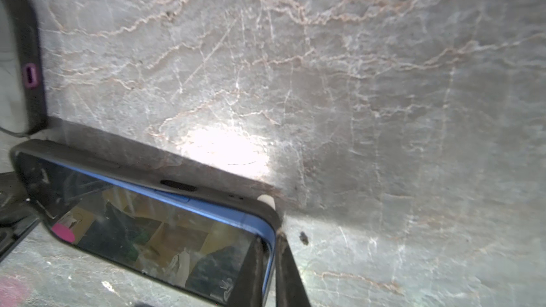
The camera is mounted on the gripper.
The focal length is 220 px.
how far to the black phone case @ (22, 18) from the fingertips
(A) 1.3 inches
(B) 2.7 inches
(C) 0.6 inches
(D) 5.8 inches
(D)
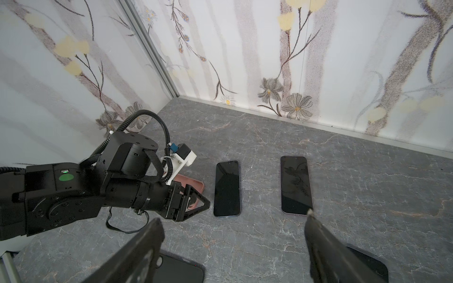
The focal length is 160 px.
how far to the phone @ (227, 195) from the fingertips
(A) 27.7 inches
(B) 13.6 inches
(B)
